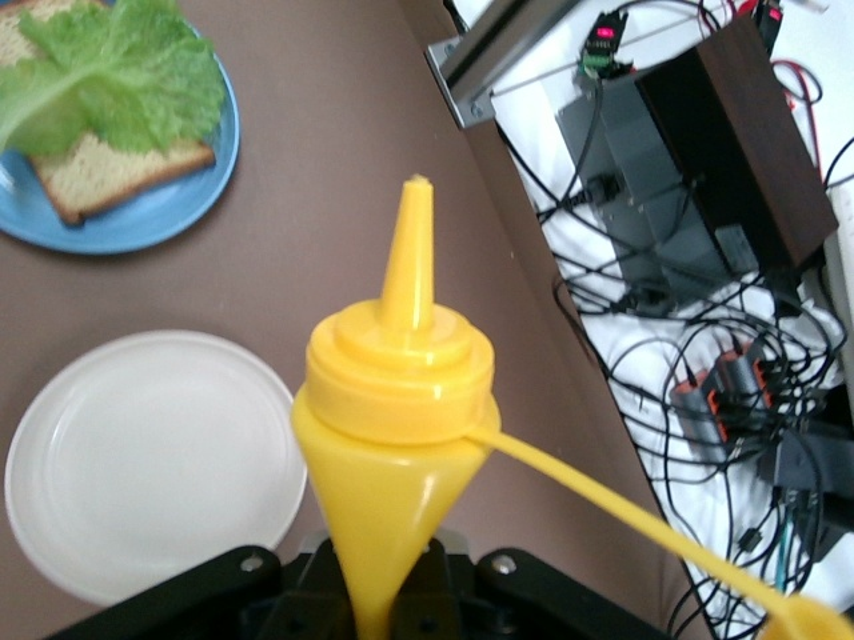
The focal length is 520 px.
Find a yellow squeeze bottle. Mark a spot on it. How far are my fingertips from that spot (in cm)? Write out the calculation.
Where the fingertips would meet: pixel (396, 510), depth ~ 16.4 cm
Yellow squeeze bottle: pixel (395, 392), depth ~ 9.3 cm
Ahead = object depth - fingertip depth = 9.3 - 16.4 = -7.1 cm
Right of the fingertips ~ 0.5 cm
Down from the fingertips ~ -4.7 cm
Straight-line distance = sqrt(ahead**2 + right**2 + down**2) = sqrt((-7.1)**2 + 0.5**2 + (-4.7)**2) = 8.5 cm
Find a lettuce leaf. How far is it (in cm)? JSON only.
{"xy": [126, 72], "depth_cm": 34.3}
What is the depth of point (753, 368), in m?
0.586
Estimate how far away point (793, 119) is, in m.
0.477
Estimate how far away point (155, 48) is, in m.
0.357
